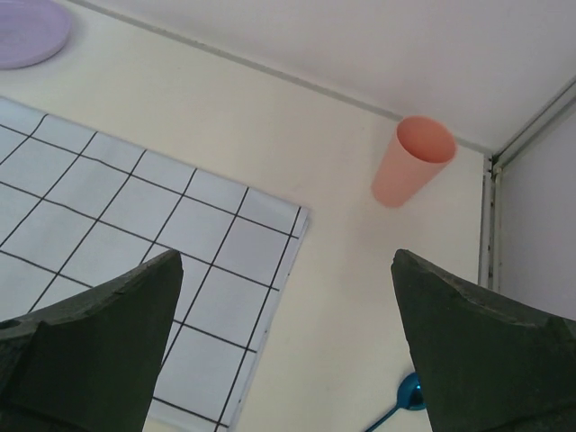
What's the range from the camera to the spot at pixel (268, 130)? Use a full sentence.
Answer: Relative to the camera, the spot at pixel (268, 130) sits at a depth of 59.7cm.
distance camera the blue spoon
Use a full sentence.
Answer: From the viewpoint of this photo, the blue spoon is 41.8cm away.
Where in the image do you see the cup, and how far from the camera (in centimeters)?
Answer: (412, 163), 45.2cm
